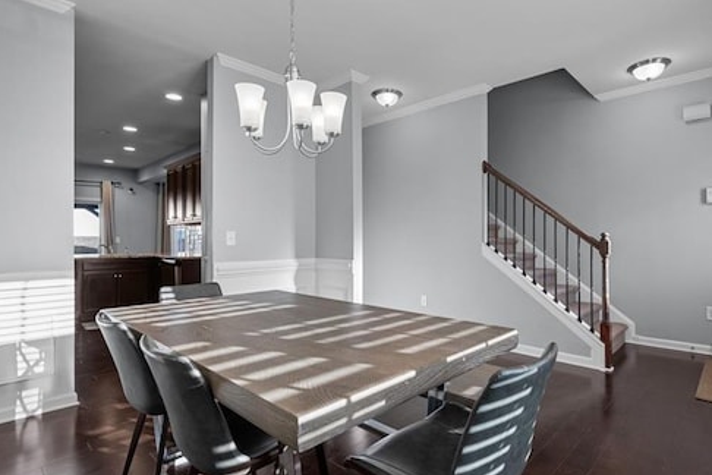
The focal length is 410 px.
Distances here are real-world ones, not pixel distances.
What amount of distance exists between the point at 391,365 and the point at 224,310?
1.28m

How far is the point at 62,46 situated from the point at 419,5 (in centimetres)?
245

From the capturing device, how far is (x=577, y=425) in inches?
95.2

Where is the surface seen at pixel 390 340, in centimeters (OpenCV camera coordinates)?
(14, 40, 159)

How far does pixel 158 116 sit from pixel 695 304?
6.51m

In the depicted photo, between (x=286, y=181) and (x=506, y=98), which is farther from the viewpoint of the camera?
(x=506, y=98)

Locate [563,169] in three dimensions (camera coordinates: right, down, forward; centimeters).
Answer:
(249, -82, 471)

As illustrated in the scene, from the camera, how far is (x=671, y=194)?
3891 millimetres

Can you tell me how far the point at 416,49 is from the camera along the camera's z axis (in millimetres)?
3470

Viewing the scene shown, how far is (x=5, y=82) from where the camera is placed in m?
2.78

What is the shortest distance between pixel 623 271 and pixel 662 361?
1.03m

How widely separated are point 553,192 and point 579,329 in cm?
189

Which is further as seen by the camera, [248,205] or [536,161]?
[536,161]

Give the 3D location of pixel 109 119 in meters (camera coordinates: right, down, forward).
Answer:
(-3.22, -1.56, 5.75)

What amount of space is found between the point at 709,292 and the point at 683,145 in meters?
1.45

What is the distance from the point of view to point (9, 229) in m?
2.80

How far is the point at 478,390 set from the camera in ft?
8.46

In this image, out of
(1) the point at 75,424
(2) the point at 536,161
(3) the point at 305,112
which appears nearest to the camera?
(3) the point at 305,112

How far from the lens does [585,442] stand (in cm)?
222

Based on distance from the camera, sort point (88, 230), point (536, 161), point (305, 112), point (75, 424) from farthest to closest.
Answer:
point (88, 230)
point (536, 161)
point (75, 424)
point (305, 112)

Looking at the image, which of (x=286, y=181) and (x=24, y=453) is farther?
(x=286, y=181)

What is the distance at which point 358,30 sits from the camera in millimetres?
3180

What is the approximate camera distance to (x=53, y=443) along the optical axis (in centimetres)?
246
